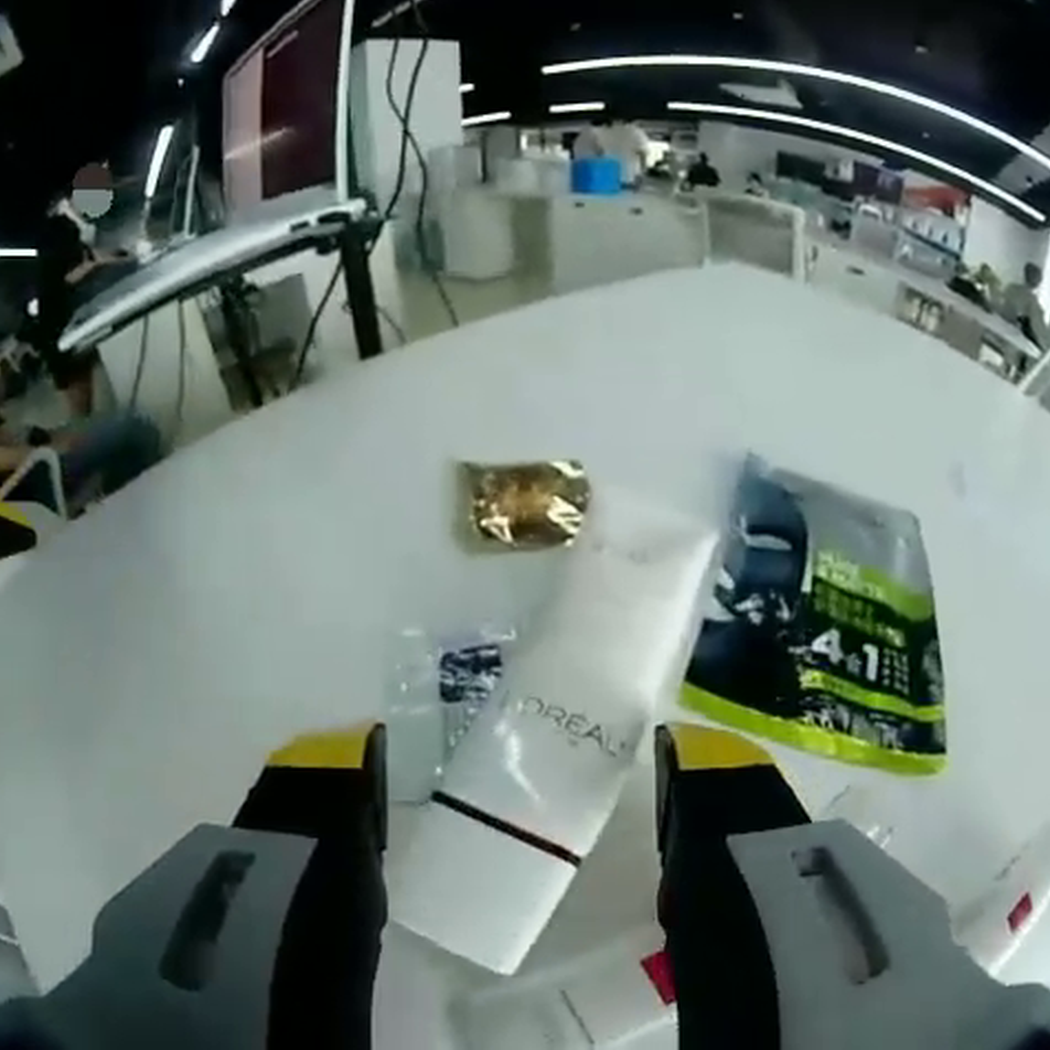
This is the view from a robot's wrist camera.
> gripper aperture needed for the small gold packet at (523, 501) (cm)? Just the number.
5.6
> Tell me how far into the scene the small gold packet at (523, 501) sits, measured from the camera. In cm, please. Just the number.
22.0
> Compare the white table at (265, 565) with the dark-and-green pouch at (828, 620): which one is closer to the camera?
dark-and-green pouch
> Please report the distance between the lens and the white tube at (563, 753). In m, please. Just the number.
0.107
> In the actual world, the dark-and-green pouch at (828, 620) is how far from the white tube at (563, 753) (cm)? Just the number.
12.7
